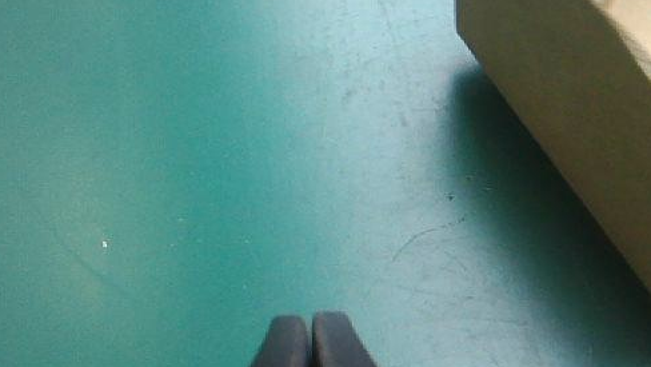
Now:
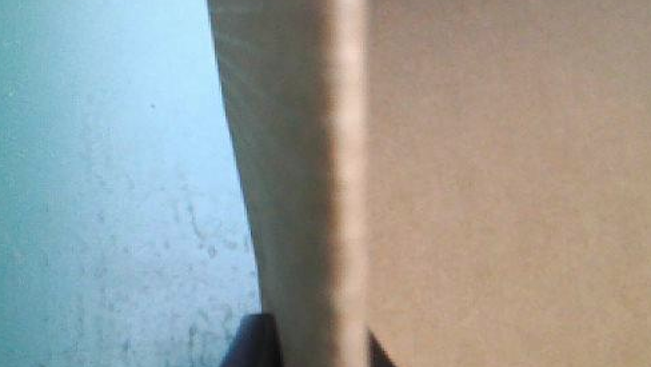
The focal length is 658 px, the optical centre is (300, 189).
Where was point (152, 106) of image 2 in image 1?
out of view
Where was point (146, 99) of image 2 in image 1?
out of view
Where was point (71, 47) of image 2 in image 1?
out of view
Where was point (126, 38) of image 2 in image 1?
out of view
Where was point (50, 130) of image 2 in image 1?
out of view
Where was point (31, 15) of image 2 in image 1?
out of view
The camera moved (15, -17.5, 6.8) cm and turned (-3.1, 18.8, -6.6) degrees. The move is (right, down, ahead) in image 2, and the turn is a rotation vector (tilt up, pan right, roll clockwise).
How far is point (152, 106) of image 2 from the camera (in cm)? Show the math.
Same point in image 1: out of view, so can't triangulate
Estimated depth: about 38.7 cm
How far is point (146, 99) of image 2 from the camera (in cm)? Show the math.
Same point in image 1: out of view, so can't triangulate
Estimated depth: about 38.8 cm
